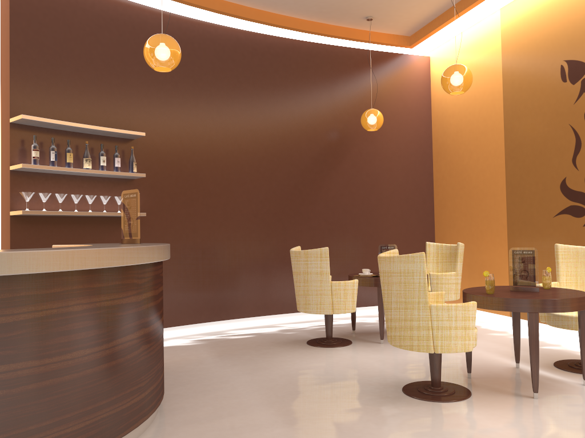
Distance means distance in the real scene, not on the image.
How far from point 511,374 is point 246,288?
132 inches

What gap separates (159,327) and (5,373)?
1110 millimetres

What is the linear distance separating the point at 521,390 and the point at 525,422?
651mm

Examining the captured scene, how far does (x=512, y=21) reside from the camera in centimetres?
603

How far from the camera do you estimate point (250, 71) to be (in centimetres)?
656

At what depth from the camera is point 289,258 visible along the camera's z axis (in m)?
6.73

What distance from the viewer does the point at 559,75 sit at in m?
5.39

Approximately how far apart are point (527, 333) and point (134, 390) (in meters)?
4.45

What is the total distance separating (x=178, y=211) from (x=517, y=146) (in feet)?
13.3

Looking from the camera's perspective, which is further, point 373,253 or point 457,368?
point 373,253

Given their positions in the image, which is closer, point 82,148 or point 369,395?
point 369,395

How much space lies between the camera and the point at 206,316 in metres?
6.12

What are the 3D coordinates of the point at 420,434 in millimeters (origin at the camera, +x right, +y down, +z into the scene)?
(728, 1223, 2874)

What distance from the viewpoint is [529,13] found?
5.77 m

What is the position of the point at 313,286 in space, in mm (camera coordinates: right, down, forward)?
(212, 671, 5021)

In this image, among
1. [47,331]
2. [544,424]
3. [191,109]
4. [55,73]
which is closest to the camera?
[47,331]

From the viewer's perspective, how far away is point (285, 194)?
22.1ft

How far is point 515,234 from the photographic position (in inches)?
237

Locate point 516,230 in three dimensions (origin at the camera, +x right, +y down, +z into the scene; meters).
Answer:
(2.65, 0.14, 6.00)

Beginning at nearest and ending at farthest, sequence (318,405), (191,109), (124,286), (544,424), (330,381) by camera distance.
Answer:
(124,286) → (544,424) → (318,405) → (330,381) → (191,109)

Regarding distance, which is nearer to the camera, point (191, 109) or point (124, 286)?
point (124, 286)

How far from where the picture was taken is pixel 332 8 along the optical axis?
21.0 feet

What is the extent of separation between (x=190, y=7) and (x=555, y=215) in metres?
4.78
